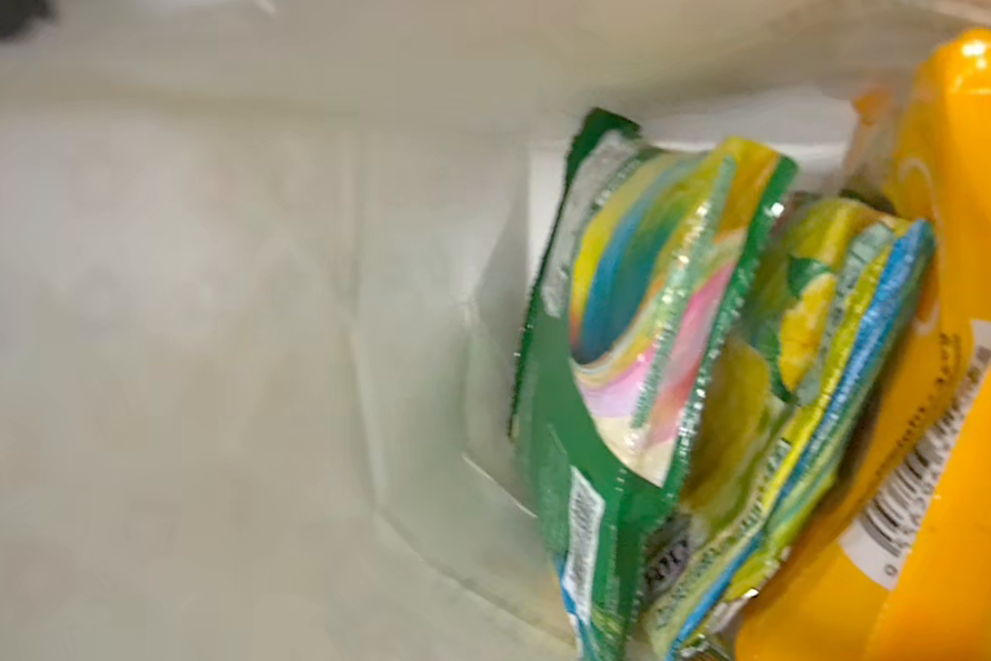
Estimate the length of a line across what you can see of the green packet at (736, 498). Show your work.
Physical size ≈ 12.0 cm
Edges: (662, 658), (873, 207)
Size in pixels = √((873 − 662)² + (658 − 207)²) = 498 px
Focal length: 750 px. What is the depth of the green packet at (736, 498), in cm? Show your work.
Depth = focal length × physical size ÷ size in pixels = 750 × 12.0 ÷ 498 = 18.1 cm
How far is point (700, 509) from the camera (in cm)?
20.2
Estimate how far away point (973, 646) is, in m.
0.154
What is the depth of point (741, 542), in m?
0.183
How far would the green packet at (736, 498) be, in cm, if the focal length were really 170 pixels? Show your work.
Depth = focal length × physical size ÷ size in pixels = 170 × 12.0 ÷ 498 = 4.1 cm
